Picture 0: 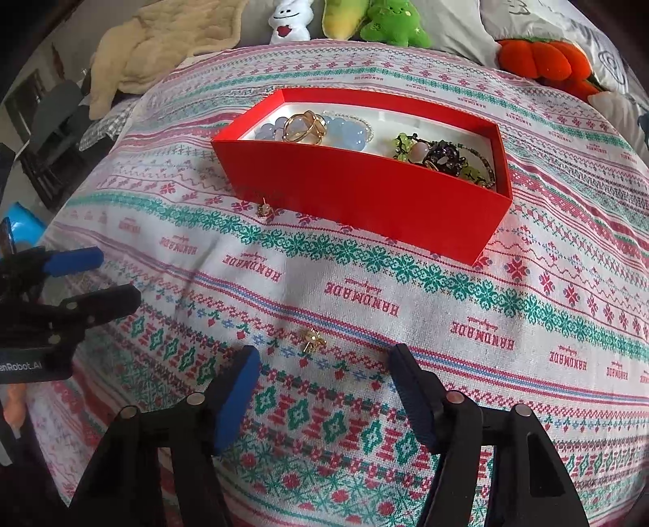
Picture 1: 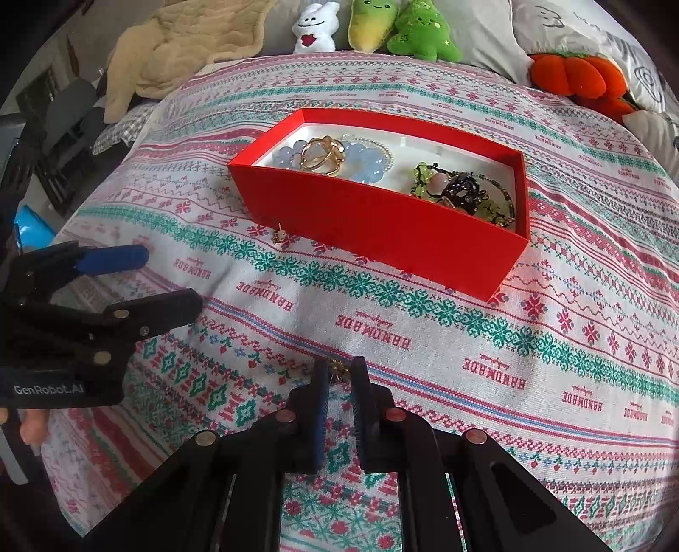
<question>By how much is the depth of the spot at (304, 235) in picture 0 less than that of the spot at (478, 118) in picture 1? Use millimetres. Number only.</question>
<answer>83</answer>
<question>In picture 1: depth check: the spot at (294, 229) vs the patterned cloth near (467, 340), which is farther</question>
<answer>spot at (294, 229)</answer>
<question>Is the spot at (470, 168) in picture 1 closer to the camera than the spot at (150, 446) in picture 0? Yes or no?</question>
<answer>No.</answer>
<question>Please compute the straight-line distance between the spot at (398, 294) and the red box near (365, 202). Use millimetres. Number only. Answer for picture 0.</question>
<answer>54</answer>
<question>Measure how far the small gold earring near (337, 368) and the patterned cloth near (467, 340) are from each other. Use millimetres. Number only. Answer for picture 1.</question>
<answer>71</answer>
